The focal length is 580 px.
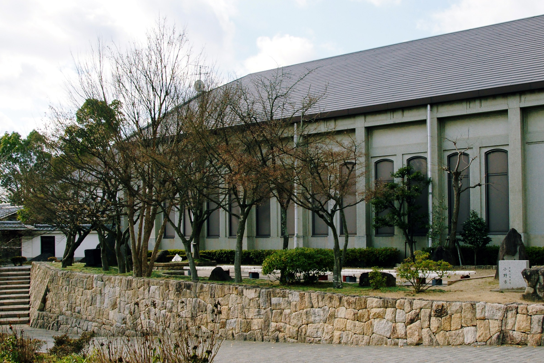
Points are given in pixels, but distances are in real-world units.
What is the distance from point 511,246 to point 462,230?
966 centimetres

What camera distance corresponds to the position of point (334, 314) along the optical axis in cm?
1188

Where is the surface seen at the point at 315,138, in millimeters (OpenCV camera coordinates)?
(1427, -1378, 18618)

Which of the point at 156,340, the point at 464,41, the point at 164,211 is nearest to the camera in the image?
the point at 156,340

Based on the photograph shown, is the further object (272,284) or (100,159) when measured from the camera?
(100,159)

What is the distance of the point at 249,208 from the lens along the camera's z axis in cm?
1692

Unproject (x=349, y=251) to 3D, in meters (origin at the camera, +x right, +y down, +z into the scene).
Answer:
(3.35, 2.99, 24.51)

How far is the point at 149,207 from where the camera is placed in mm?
19616

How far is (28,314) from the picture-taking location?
24.6 meters

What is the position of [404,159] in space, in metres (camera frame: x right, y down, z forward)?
(5.94, -0.97, 25.48)

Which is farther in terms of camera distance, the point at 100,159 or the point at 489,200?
the point at 489,200

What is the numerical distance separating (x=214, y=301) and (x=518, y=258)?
7557mm

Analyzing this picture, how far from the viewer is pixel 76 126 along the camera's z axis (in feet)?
67.0

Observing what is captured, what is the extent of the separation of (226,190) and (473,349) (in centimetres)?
1018

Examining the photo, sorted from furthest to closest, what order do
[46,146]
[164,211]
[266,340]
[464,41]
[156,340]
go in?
[464,41]
[46,146]
[164,211]
[266,340]
[156,340]

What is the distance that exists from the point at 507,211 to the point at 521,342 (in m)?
14.3

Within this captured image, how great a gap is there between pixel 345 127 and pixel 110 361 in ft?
68.4

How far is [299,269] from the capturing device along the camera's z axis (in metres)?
14.4

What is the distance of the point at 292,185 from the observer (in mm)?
15187

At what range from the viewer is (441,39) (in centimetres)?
2888

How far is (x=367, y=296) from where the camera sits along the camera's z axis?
11554mm

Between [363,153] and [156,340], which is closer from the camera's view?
[156,340]

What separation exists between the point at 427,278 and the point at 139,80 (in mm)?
10456
